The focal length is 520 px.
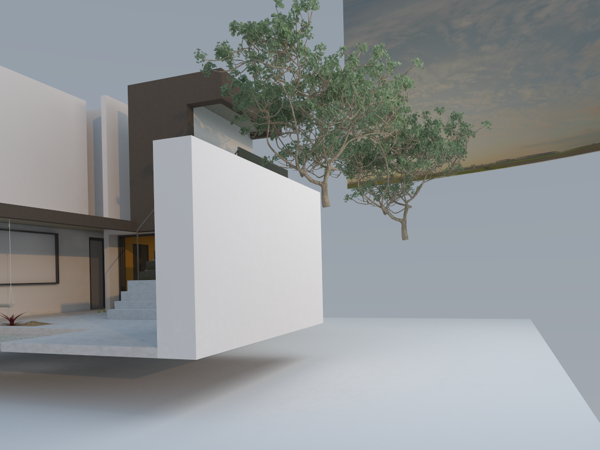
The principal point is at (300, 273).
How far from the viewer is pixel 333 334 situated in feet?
42.7

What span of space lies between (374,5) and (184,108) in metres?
14.7

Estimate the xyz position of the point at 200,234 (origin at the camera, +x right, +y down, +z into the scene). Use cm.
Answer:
(-107, -43, 556)

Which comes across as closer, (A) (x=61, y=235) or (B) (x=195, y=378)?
(B) (x=195, y=378)

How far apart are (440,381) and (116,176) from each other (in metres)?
10.8

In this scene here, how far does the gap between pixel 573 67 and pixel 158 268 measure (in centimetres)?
1821

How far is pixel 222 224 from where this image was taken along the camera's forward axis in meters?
6.00

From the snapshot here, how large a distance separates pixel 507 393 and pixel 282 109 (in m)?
8.05

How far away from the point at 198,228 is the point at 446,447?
10.7 feet

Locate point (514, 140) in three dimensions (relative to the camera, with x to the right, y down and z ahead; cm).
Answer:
(818, -506, 1970)

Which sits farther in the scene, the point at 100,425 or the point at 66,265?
the point at 66,265

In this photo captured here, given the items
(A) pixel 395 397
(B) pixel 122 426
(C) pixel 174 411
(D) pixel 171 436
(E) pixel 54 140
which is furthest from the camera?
(E) pixel 54 140

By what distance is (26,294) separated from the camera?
12.4m

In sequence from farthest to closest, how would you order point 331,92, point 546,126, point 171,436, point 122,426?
point 546,126 → point 331,92 → point 122,426 → point 171,436

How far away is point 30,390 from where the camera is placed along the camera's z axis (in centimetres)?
715

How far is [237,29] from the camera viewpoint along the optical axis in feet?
32.0

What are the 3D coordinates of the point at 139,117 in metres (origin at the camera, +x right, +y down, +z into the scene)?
(-4.09, -3.98, 13.16)

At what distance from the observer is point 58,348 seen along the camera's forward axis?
6.10m

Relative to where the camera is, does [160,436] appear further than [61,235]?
No

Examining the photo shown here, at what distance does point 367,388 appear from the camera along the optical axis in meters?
6.80

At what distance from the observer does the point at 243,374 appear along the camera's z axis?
7999 millimetres

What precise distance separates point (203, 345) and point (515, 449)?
318 cm

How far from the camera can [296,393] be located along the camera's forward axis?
6.59m
